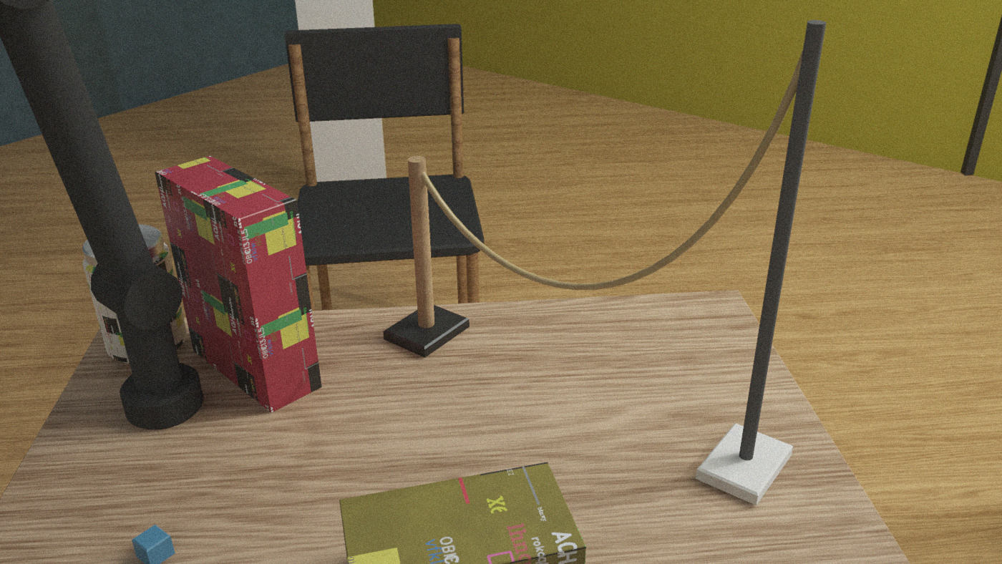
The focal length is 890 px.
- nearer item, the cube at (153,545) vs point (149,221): The cube at (153,545)
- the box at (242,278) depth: 84.2 centimeters
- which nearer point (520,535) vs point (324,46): Point (520,535)
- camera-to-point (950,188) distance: 336.1 centimeters
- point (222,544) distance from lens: 75.5 centimeters
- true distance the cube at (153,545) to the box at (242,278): 25.1 centimeters
